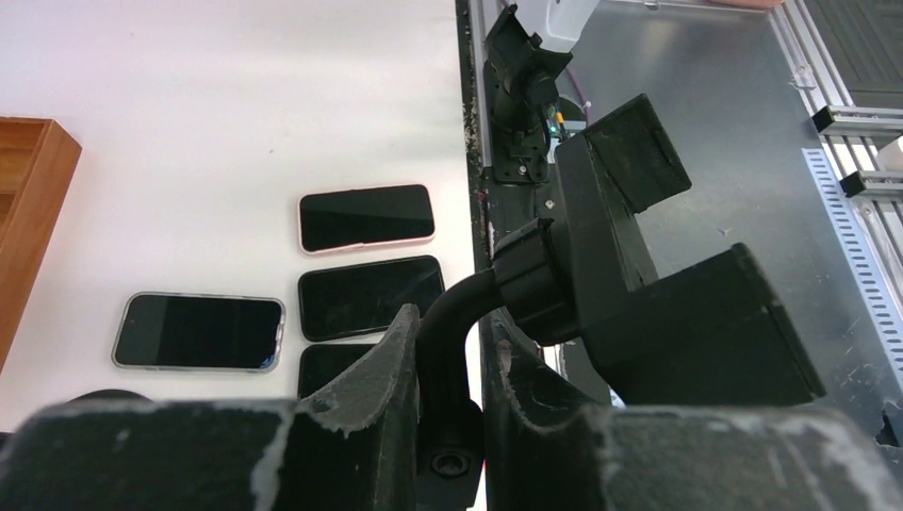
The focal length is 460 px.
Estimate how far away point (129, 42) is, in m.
0.587
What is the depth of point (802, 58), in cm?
73.8
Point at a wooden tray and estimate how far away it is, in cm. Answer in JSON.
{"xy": [38, 149], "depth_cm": 46.2}
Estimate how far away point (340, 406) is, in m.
0.073
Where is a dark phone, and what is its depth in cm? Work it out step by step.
Pixel: (374, 215)
Endpoints: (299, 225), (430, 208)
Apparent size = sqrt((430 - 299)^2 + (225 - 208)^2) = 132 px
Real size: about 14.6 cm
Distance = focal length * real size / apparent size = 460 * 14.6 / 132 = 50.9 cm
